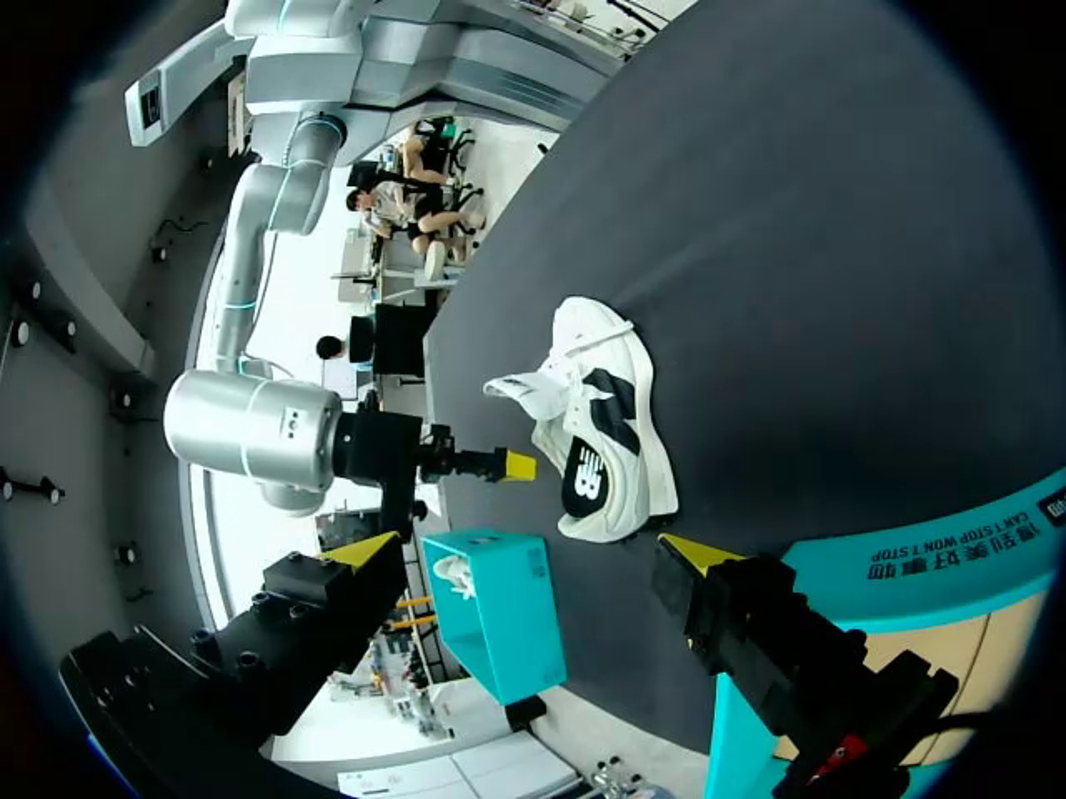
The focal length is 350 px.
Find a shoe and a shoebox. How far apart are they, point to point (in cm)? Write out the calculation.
Shoe: at (587, 398), depth ≈ 35.2 cm
Shoebox: at (502, 631), depth ≈ 48.7 cm
Gap in the image plane ≈ 38.6 cm
Depth gap = 48.7 − 35.2 = 13.5 cm
Straight-line distance = √(gap in the image plane² + depth gap²) = √(38.6² + 13.5²) = 40.9 cm
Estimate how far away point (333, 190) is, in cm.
339.1
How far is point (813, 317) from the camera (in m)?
0.211
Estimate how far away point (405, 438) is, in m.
0.287
